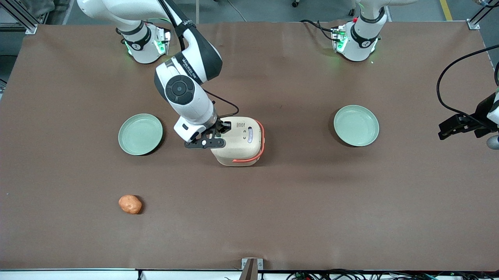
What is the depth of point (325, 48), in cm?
131.3
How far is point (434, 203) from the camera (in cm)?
102.9
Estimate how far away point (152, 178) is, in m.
1.086
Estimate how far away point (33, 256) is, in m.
0.983
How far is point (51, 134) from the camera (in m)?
1.165
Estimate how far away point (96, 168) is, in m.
1.107
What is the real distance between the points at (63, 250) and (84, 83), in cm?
75.7
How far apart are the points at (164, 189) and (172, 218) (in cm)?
12.4
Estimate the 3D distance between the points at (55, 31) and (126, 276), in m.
1.302
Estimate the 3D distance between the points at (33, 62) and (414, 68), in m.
1.910
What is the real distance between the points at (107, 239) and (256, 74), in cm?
95.2
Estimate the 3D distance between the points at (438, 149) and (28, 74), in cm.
197.5
